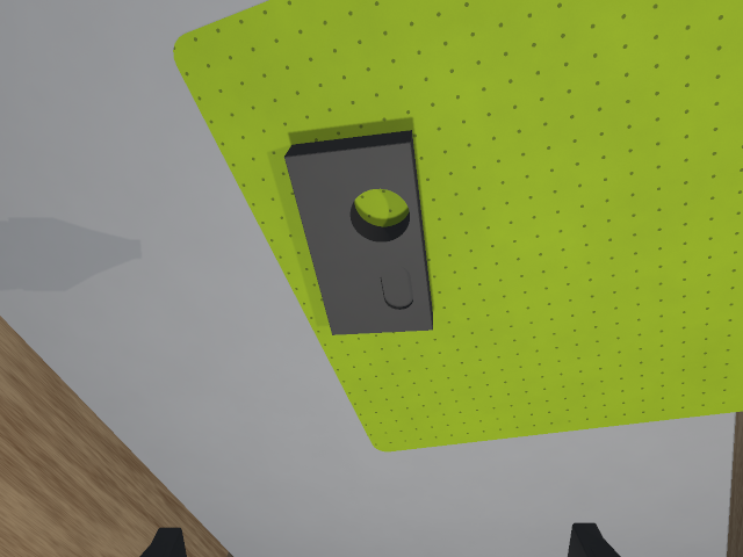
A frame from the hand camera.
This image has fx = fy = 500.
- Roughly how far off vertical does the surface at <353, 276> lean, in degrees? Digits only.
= 90
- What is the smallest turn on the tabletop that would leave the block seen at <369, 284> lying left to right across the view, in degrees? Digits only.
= 81
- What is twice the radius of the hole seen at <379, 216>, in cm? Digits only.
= 4
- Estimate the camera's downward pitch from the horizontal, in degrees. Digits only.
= 54
